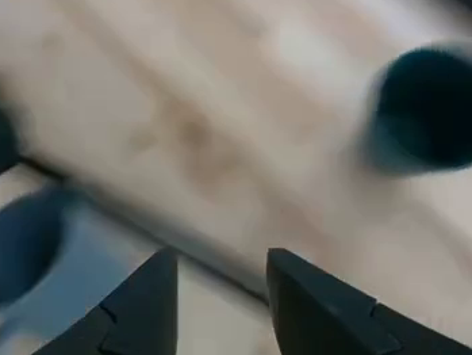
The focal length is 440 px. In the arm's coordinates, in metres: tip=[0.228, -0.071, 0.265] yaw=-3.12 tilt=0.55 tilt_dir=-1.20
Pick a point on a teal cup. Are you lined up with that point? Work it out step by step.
Teal cup: at (436, 109)
Going straight down, the gripper lands at: (270, 260)
Gap right in the picture ≈ 0.137 m
Gap up in the picture ≈ 0.120 m
Picture right, in the arm's axes = (cos(yaw), sin(yaw)) = (cos(-3.12), sin(-3.12)) = (-1.000, -0.022)
Picture up, in the arm's axes = (-sin(yaw), cos(yaw)) = (0.022, -1.000)
Move = gap right * picture right + gap up * picture up = 0.137 * (-1.000, -0.022) + 0.120 * (0.022, -1.000) = (-0.134, -0.123) m
Goal = tip + move = (0.228, -0.071) + (-0.134, -0.123) = (0.094, -0.194) m
Length of the move = sqrt((-0.134)^2 + (-0.123)^2) = 0.182 m
Lined up (within 0.02 m)? 0.182 >= 0.02, so no
